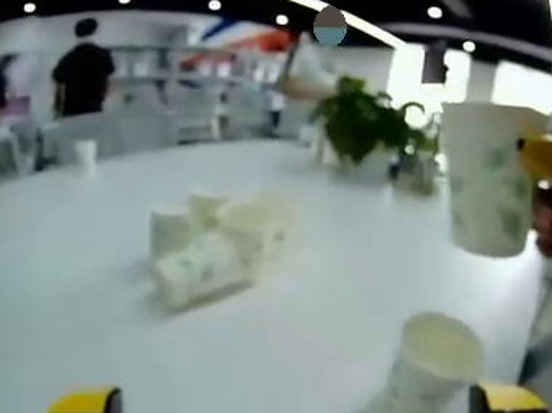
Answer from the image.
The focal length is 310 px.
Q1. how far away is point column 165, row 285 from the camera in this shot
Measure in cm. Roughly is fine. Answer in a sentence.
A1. From the lens, point column 165, row 285 is about 30 cm away.

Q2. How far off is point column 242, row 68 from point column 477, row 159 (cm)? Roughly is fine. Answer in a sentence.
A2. The segment joining point column 477, row 159 and point column 242, row 68 has a length of 450 cm.

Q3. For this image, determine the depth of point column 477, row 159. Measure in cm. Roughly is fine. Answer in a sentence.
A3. The range from the camera to point column 477, row 159 is 13 cm.

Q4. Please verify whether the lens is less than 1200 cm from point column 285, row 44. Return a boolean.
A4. true

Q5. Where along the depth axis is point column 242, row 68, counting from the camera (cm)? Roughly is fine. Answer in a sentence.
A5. The camera is separated from point column 242, row 68 by 413 cm.

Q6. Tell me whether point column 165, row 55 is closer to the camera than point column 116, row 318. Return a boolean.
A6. false

